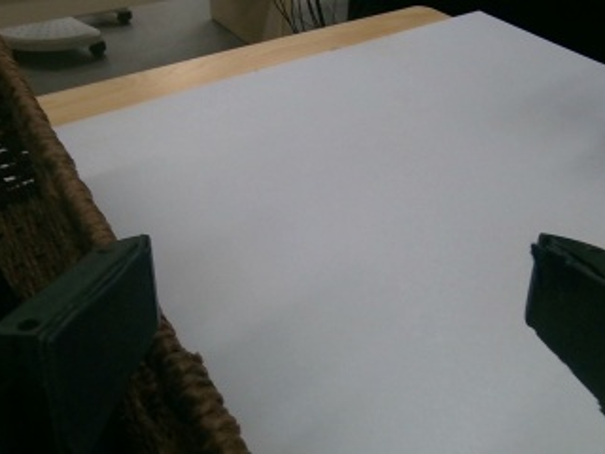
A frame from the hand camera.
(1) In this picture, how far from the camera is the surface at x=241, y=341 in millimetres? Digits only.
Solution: 224
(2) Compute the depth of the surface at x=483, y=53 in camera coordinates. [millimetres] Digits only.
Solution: 514
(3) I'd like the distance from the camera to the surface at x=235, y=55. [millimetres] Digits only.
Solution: 501
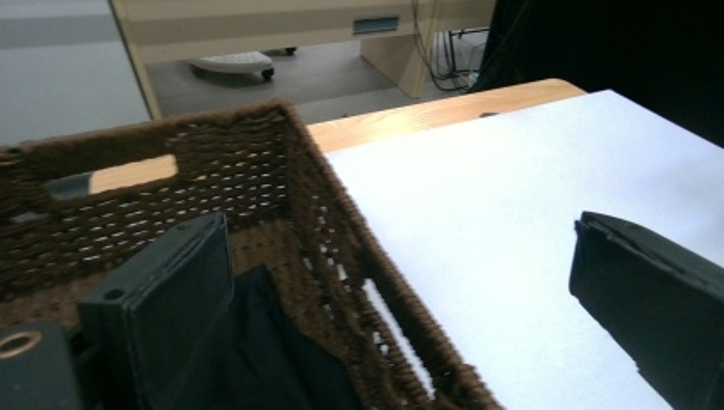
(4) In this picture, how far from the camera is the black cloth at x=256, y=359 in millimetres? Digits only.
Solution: 257
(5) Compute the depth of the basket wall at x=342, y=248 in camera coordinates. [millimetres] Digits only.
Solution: 237
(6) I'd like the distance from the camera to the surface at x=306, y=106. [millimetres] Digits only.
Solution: 1727
